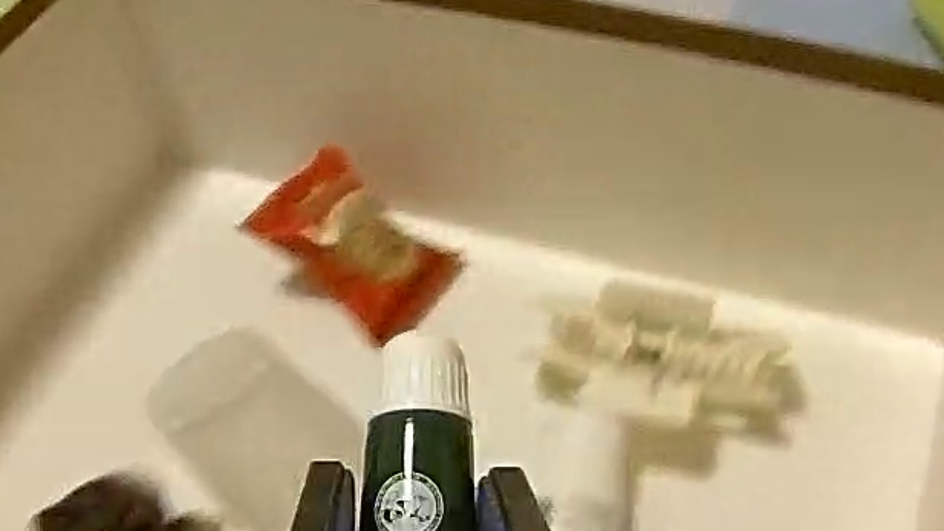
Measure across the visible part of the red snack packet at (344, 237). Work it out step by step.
True size ≈ 7.1 cm
Opposite edges: (283, 182), (425, 312)
Size in pixels = √((425 − 283)² + (312 − 182)²) = 193 px
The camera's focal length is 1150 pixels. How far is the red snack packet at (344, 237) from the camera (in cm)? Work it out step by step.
Distance = focal length × true size / size in pixels = 1150 × 7.1 / 193 = 42.3 cm
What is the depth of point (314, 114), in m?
0.439
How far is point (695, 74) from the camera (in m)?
0.352
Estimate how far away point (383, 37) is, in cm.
39.7
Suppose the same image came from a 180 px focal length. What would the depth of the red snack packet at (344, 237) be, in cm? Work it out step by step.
Distance = focal length × true size / size in pixels = 180 × 7.1 / 193 = 6.6 cm
